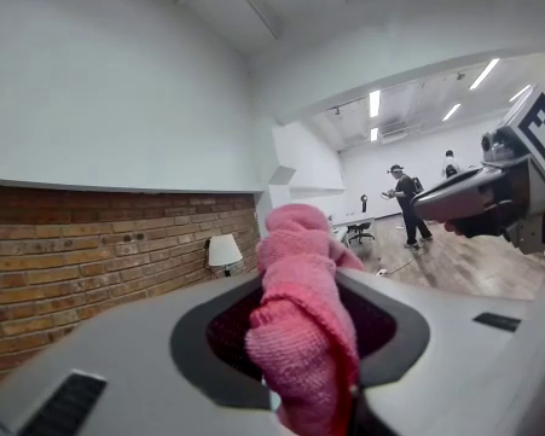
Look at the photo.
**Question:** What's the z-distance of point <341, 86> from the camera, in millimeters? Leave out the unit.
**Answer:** 1247

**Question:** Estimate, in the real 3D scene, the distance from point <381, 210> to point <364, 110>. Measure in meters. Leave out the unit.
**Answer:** 2.911

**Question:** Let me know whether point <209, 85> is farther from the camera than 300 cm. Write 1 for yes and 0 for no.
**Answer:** 0

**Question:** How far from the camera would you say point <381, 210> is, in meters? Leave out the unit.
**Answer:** 4.785

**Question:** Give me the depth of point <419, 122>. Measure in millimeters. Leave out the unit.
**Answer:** 3595

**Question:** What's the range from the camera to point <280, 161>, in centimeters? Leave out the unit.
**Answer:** 160.8

